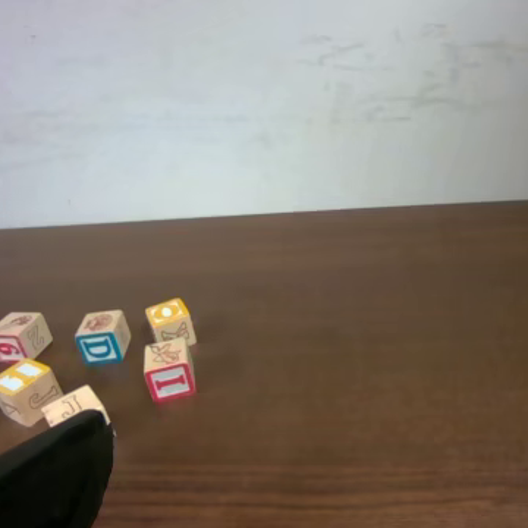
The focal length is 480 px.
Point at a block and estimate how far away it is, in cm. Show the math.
Location: (25, 387)
Edges: (12, 367), (43, 417)
Apparent size = sqrt((43 - 12)^2 + (417 - 367)^2) = 59 px
Physical size: about 4.1 cm
Depth = focal length * physical size / apparent size = 480 * 4.1 / 59 = 33.4 cm
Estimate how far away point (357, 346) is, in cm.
38.5
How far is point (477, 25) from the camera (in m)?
0.516
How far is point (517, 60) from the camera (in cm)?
53.5
